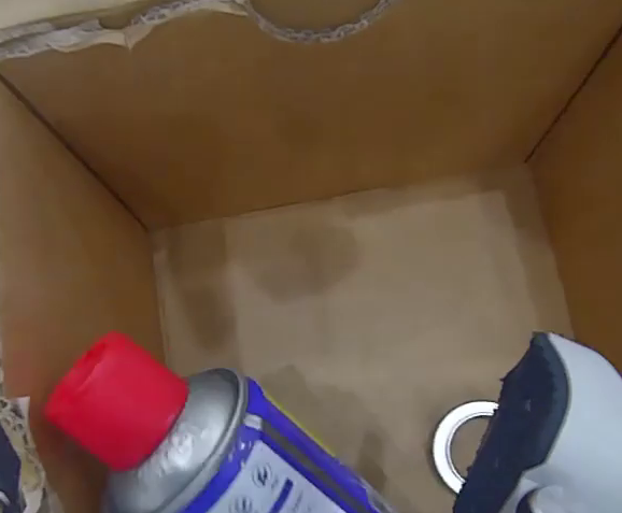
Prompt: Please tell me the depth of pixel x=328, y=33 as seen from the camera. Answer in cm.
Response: Around 17.4 centimeters

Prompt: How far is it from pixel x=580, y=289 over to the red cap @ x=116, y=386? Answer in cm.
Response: Around 21.9 centimeters

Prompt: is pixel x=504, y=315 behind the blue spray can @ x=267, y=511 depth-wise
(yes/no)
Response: Yes

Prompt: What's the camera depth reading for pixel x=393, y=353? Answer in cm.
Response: Around 26.8 centimeters

